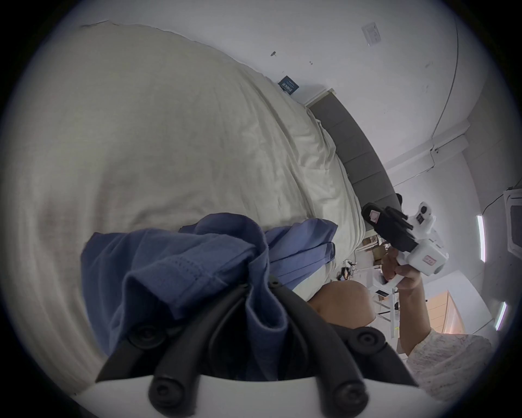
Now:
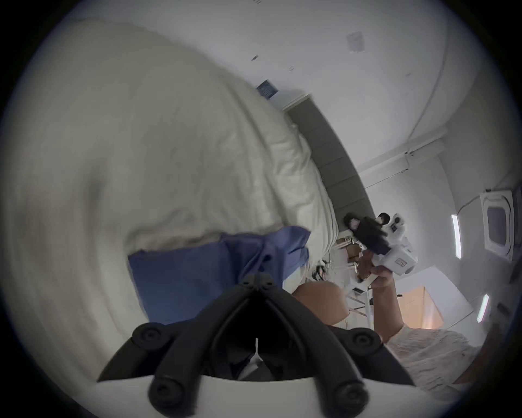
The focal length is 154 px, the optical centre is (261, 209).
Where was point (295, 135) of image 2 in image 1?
[319, 129]
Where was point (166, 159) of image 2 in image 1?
[184, 143]
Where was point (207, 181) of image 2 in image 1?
[228, 166]
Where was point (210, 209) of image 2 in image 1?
[229, 194]
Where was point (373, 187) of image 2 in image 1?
[399, 187]
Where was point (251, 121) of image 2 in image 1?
[273, 113]
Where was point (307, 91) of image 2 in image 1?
[328, 85]
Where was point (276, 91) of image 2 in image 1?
[297, 87]
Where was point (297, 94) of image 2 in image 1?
[318, 89]
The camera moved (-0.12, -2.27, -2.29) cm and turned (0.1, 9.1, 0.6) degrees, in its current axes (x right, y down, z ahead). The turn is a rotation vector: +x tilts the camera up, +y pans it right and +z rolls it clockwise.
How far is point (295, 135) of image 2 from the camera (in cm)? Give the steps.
Same point in image 1: (319, 129)
Lens distortion: too large to triangulate
Estimated depth ≈ 100.7 cm
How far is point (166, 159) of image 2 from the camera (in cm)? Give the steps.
Same point in image 1: (184, 143)
Lens distortion: too large to triangulate
Estimated depth ≈ 21.7 cm
